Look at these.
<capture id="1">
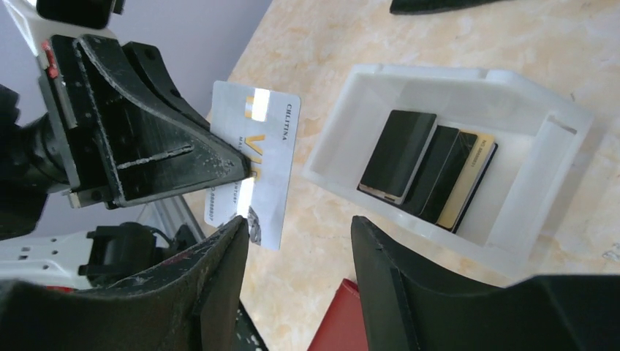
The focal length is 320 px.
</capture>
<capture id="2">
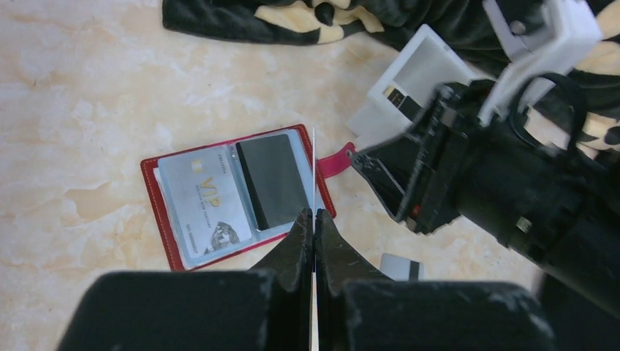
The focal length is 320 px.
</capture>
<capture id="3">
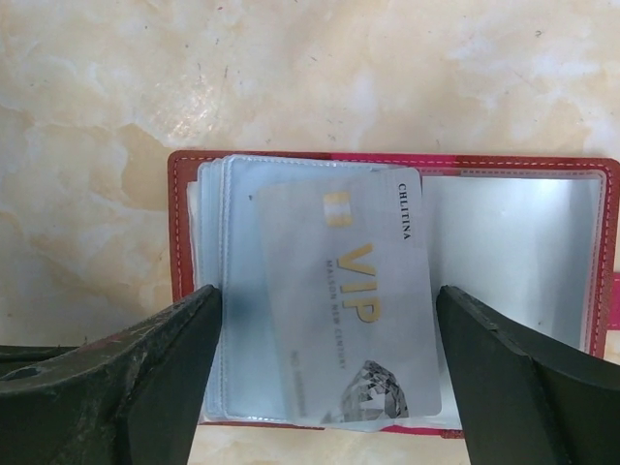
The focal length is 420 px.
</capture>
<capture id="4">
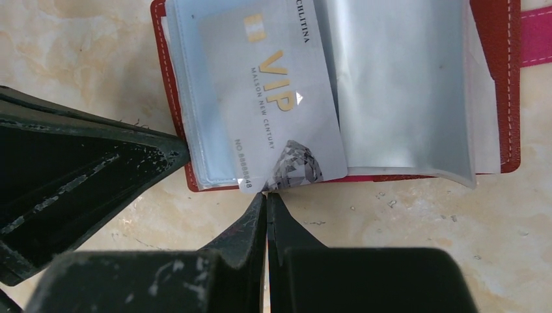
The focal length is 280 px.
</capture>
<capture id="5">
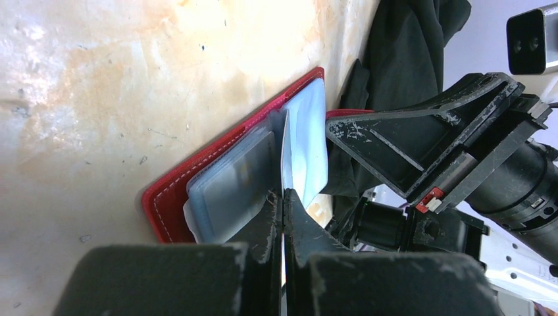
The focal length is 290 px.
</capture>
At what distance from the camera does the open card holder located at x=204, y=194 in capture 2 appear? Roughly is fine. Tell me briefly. 28 centimetres from the camera.
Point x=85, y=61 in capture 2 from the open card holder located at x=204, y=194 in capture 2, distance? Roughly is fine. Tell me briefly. Close to 16 centimetres.
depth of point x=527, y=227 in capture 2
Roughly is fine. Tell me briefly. Depth: 16 centimetres.
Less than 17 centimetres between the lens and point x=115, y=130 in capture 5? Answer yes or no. Yes.
